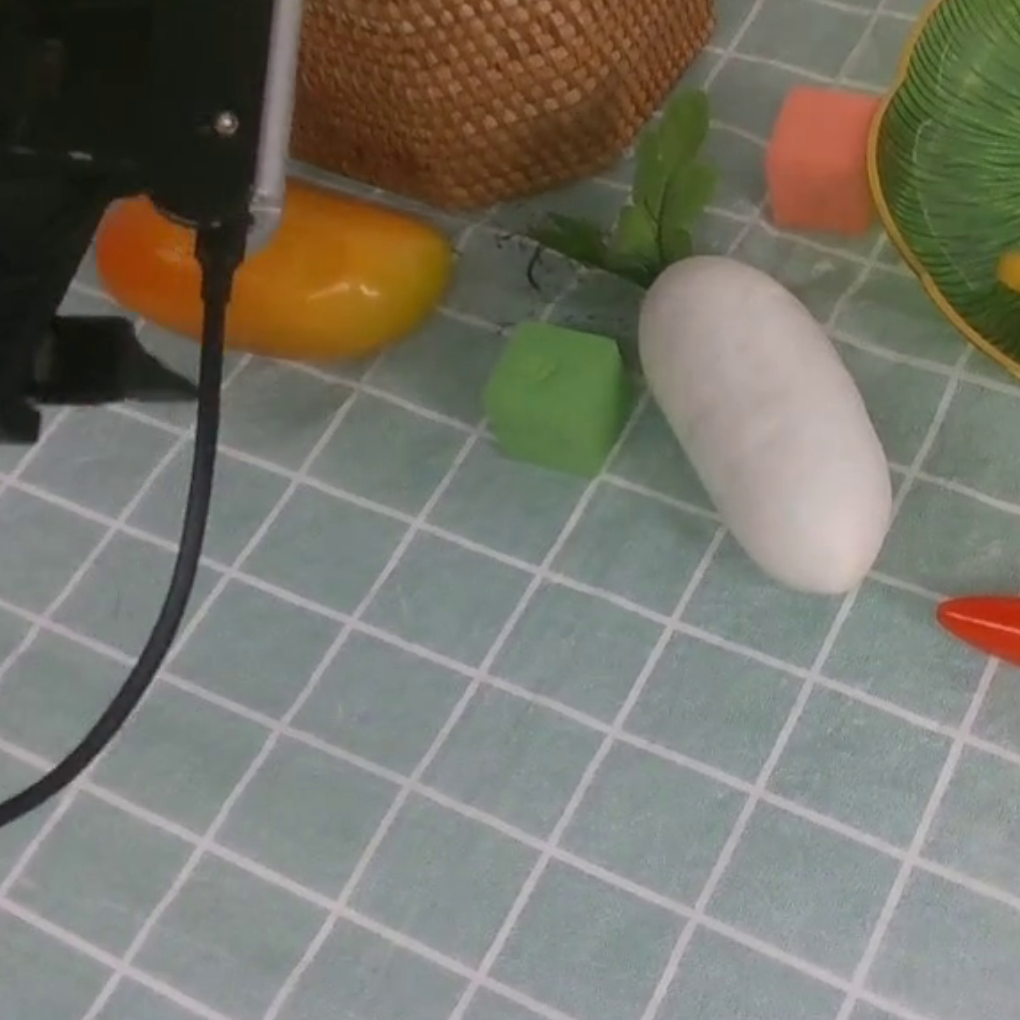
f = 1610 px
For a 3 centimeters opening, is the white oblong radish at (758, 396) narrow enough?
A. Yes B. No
B.
